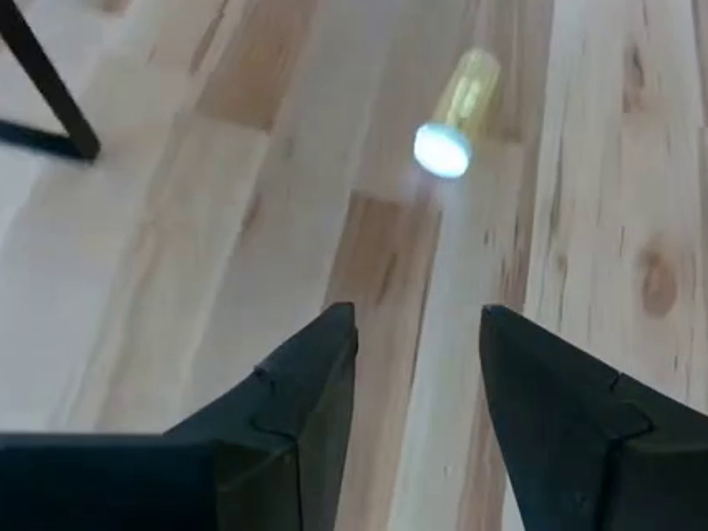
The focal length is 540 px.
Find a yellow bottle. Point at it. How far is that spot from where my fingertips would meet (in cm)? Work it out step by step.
Where the fingertips would meet: at (428, 330), depth ≈ 11.0 cm
Yellow bottle: at (446, 138), depth ≈ 24.9 cm
Forward = object depth - fingertip depth = 24.9 - 11.0 = 13.9 cm
Right of the fingertips ≈ 2.1 cm
Down from the fingertips ≈ -6.4 cm
Total distance = √(forward² + right² + down²) = √(13.9² + 2.1² + (-6.4)²) = 15.4 cm
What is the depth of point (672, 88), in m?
0.30
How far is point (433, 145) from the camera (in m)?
0.25
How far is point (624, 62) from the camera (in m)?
0.31
